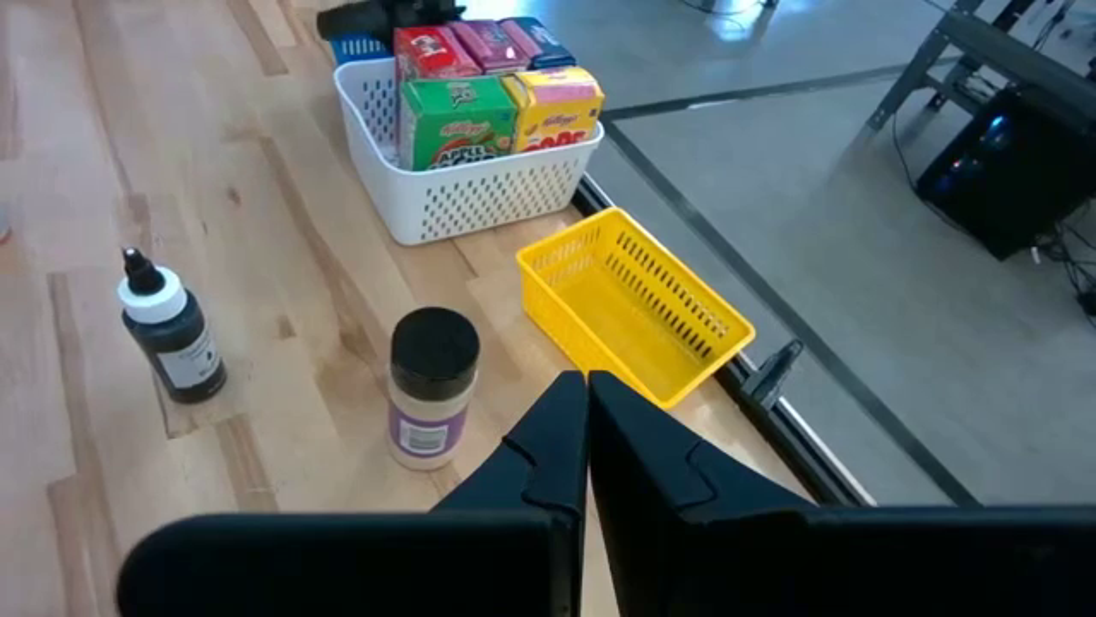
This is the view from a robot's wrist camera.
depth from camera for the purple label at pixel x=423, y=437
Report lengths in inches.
13 inches
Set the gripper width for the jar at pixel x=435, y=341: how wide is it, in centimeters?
4 centimeters
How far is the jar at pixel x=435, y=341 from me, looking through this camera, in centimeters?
28 centimeters
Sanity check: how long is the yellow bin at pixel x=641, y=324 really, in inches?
6 inches
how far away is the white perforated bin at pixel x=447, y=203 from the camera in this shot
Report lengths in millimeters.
425 millimeters
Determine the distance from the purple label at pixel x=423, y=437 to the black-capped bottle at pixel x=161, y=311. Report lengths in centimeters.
15 centimeters
